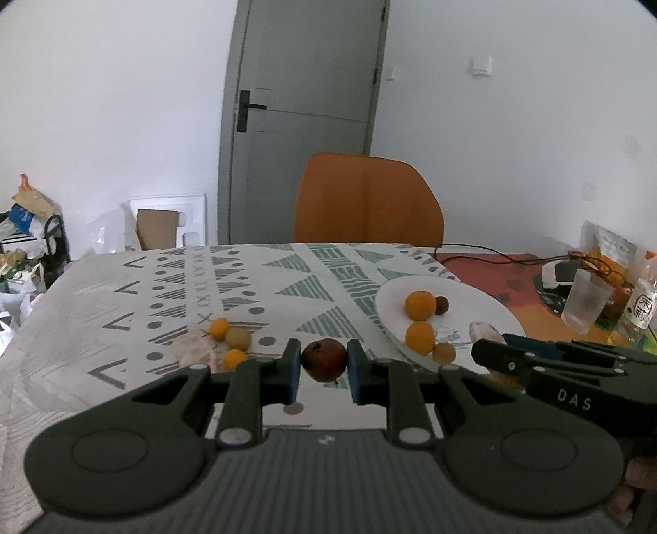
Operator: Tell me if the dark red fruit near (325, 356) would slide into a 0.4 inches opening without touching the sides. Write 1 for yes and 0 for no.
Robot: 0
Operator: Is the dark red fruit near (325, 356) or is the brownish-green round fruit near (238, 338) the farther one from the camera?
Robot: the brownish-green round fruit
